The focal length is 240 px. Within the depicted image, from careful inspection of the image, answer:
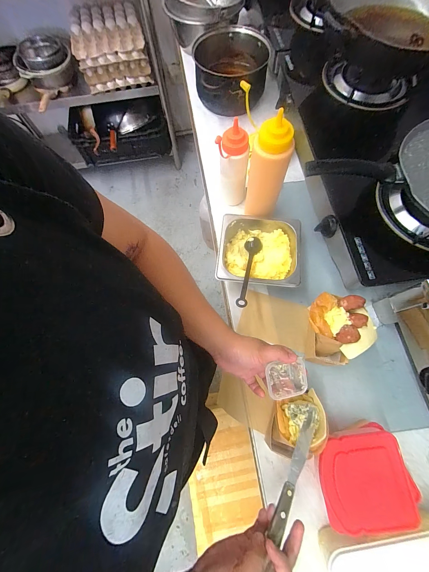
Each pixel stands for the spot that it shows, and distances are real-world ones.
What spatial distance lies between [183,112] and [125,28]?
2.009ft

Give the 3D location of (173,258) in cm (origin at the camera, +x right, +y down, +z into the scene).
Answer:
(-5.9, -4.0, 34.4)

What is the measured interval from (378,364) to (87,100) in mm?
1585

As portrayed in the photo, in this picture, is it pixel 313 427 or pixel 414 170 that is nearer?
pixel 313 427

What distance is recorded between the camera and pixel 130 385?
6.24 inches

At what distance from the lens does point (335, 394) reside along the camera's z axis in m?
0.46

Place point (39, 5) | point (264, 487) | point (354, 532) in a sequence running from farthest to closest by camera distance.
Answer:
point (39, 5)
point (264, 487)
point (354, 532)

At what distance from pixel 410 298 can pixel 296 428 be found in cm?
32.4

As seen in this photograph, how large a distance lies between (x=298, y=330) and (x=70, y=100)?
4.888 feet

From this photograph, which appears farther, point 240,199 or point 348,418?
point 240,199

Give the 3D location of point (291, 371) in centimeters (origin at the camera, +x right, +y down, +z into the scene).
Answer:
(12.3, 13.5, 37.6)

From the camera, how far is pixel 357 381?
1.547ft

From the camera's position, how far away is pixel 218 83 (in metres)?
0.62

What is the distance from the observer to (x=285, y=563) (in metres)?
0.27

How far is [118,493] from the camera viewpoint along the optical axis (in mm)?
144

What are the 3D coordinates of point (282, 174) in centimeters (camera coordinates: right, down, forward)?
(12.7, -21.0, 44.6)

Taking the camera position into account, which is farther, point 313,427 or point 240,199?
point 240,199

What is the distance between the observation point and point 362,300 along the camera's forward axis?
1.324 feet

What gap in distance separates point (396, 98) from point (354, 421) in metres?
0.77

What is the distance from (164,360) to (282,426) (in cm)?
28.0

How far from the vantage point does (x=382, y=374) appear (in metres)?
0.47

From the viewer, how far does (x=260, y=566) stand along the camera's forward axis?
0.27 metres

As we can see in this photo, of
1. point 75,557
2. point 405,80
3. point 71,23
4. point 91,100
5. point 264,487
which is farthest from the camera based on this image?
point 91,100
